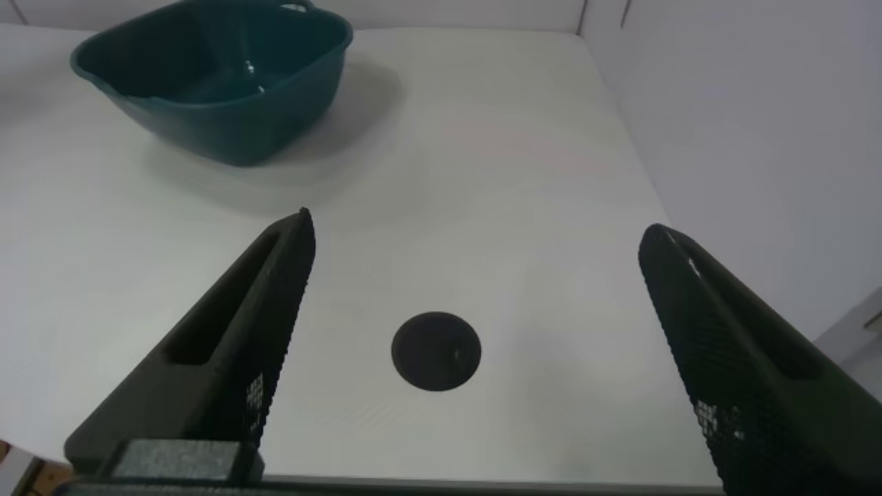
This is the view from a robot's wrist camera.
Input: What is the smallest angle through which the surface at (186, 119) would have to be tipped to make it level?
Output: 67 deg
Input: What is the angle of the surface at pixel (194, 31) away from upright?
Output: 13 deg
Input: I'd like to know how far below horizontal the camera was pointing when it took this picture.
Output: 47 deg
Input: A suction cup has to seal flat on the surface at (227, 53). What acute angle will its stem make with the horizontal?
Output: 16 deg
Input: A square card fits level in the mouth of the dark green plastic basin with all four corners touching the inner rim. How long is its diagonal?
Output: 20.9 centimeters
